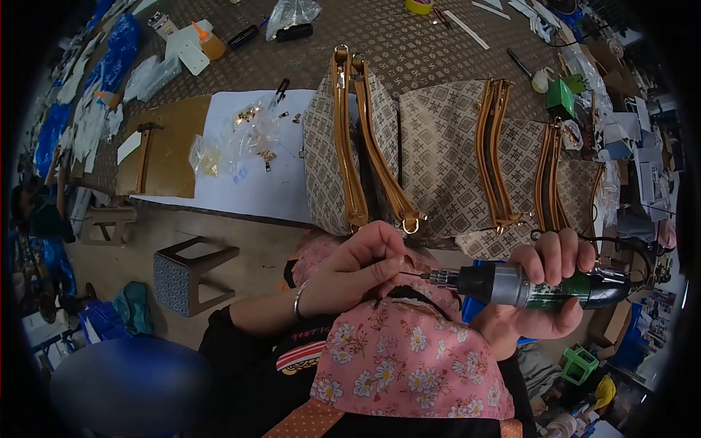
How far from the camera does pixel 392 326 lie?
0.593 ft

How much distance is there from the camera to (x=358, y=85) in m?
0.32

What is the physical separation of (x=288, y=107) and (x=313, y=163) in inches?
7.95

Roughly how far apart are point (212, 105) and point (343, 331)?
66.2cm

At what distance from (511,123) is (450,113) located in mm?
154

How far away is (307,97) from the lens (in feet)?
1.66

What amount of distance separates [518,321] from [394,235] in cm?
15.1

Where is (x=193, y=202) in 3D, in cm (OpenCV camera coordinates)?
(-44.1, -5.7, 50.5)

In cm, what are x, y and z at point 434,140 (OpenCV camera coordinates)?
(17.1, -17.4, 43.1)

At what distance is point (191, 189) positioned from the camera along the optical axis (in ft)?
1.62

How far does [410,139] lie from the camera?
42.6 cm

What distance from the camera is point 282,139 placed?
19.65 inches

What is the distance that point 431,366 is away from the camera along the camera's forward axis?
17.2cm

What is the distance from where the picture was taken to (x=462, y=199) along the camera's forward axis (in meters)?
0.37

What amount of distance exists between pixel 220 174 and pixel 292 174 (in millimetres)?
200

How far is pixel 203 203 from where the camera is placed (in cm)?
50.3

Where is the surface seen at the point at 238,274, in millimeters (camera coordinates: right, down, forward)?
(-709, 318, 1239)
